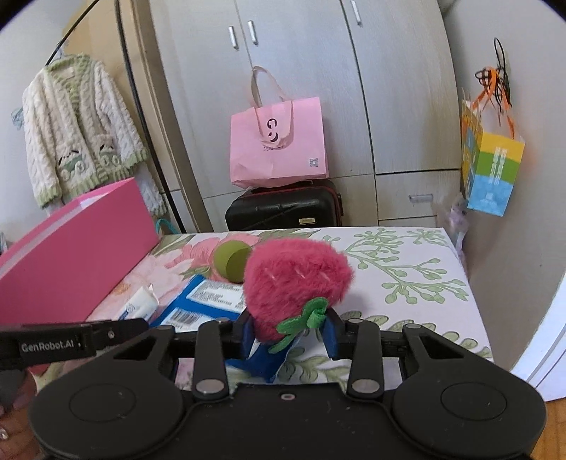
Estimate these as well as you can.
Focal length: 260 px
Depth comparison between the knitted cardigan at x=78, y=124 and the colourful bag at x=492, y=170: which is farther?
the knitted cardigan

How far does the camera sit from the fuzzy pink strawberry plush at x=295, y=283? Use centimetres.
approximately 11.6 cm

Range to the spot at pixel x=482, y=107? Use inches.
approximately 16.1 in

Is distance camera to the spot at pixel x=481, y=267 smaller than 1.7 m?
yes

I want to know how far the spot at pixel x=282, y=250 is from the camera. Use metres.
approximately 0.123 m

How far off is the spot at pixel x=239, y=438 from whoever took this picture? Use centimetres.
approximately 4.1 cm

